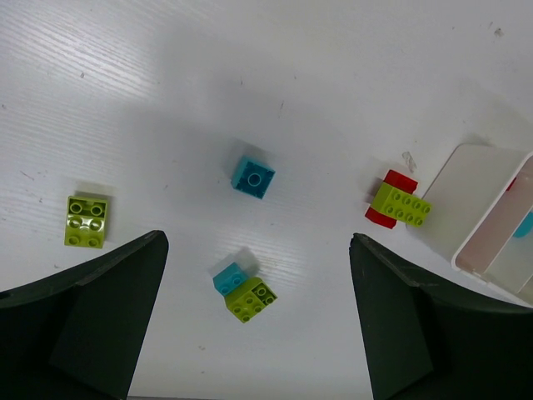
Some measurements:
<question>Sweeping a ruler's edge top-to-bottom across the picture, which object does it meet first, the small yellow-green plastic brick seen at <395, 203> or the yellow-green lego seen at <252, 296>?
A) the small yellow-green plastic brick B) the yellow-green lego</question>
<answer>A) the small yellow-green plastic brick</answer>
<question>To set a sponge in the same half of the image as the small yellow-green plastic brick seen at <395, 203>, should the robot put it in the left or right half?
A) left B) right</question>
<answer>B) right</answer>
<question>If someone pokes the left side of the yellow-green lego seen at <252, 296> from the camera's perspective, does it slide farther or closer with respect to the small yellow-green plastic brick seen at <395, 203>?
A) farther B) closer</question>
<answer>B) closer</answer>
